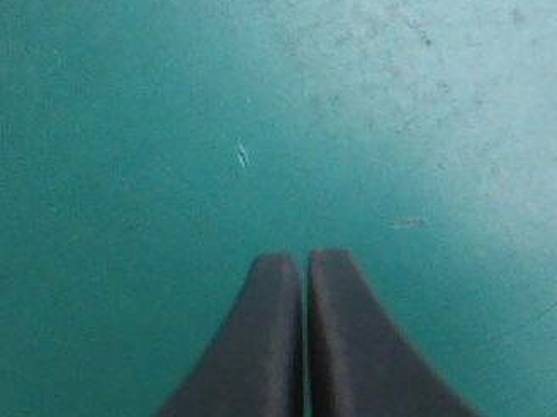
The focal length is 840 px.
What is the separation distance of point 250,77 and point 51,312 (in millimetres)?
91

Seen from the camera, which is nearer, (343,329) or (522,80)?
(343,329)

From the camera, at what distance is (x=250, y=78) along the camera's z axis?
244mm

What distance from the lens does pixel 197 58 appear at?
24.7 centimetres

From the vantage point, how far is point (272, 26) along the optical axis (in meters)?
0.243

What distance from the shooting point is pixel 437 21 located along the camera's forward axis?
23.6 centimetres

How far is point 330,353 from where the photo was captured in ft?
0.300

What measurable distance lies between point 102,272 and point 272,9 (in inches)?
3.64

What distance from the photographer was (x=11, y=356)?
258mm

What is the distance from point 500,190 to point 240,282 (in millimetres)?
78

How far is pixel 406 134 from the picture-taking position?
0.782 ft

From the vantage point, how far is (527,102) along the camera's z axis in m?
0.233

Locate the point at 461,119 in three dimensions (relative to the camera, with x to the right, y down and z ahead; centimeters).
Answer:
(5.2, -2.5, 23.6)

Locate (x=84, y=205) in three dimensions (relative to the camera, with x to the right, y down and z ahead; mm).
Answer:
(-58, -1, 253)

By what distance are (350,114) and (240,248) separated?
50 mm

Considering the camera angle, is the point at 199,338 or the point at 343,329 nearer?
the point at 343,329

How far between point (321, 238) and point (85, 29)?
95 mm

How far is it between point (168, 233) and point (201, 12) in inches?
2.60

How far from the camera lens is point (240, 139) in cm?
24.6

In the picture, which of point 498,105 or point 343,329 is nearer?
point 343,329

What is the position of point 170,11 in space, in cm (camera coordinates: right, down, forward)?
(-3.2, -5.9, 24.7)
